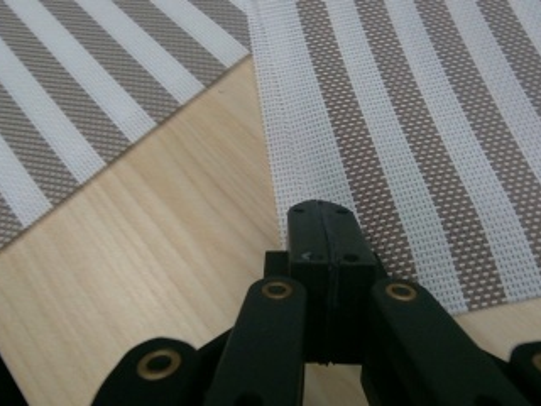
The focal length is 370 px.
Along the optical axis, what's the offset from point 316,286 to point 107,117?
About 6.6 centimetres.
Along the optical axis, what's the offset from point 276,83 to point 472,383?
About -9.0 centimetres.
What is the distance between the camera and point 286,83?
13.6 centimetres, roughly.
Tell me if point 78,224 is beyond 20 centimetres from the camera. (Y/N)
N
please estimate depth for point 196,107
13.7 centimetres from the camera.
